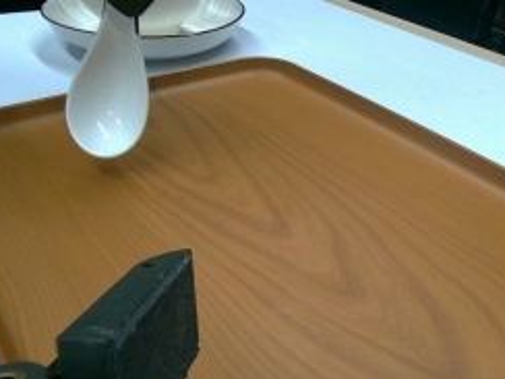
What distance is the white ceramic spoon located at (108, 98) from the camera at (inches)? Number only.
9.7
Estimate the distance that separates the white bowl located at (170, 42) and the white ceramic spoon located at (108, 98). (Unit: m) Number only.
0.146
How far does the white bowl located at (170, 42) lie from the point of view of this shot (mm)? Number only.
363
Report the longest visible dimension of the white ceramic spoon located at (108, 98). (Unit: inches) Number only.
2.7
